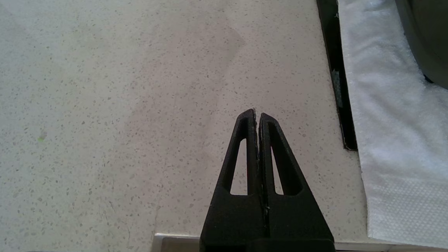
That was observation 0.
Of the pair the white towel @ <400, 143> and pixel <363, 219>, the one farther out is the white towel @ <400, 143>.
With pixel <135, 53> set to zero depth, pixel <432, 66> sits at -8.5 cm.
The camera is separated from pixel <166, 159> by 29.6 cm.
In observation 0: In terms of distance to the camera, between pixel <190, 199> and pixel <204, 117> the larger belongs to pixel <204, 117>.
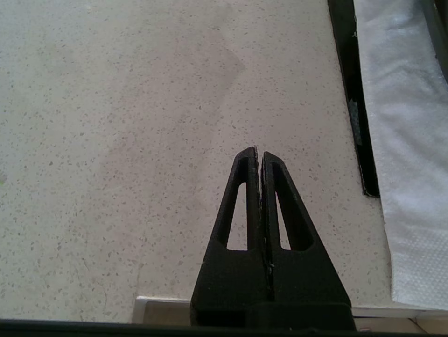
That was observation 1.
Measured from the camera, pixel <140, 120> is 34.8 cm away.
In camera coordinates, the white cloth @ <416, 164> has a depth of 31.2 cm.
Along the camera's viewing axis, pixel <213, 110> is 35.3 cm out.
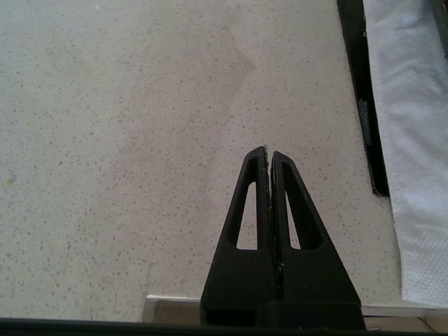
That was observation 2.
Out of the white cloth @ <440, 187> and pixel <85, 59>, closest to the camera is the white cloth @ <440, 187>.
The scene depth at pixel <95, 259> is 27.5 cm.
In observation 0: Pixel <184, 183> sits 28.1 cm from the camera.
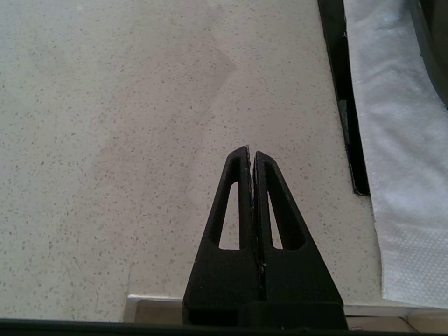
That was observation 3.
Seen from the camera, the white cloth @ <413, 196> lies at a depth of 30.2 cm.
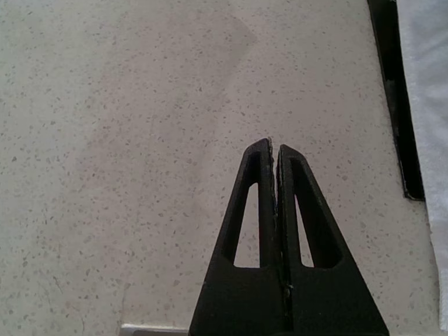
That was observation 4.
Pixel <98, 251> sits 28.3 cm from the camera.
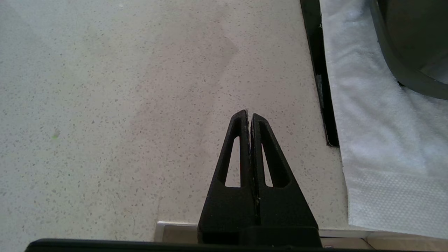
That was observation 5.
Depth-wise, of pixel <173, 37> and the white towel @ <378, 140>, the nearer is the white towel @ <378, 140>.
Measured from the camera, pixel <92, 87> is 35.4 cm away.
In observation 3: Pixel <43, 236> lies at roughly 27.8 cm from the camera.
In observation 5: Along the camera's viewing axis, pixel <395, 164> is 28.7 cm out.
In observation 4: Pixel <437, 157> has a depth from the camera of 31.2 cm.
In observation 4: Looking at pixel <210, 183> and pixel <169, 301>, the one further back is pixel <210, 183>.
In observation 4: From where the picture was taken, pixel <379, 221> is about 28.7 cm away.
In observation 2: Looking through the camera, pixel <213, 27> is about 43.2 cm away.
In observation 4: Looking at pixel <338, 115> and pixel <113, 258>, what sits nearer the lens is pixel <113, 258>.
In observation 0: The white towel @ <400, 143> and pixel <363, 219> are 11.0 cm apart.
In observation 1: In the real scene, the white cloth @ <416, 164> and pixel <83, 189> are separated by 34.4 cm, point to point.
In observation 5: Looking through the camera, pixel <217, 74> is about 36.1 cm away.
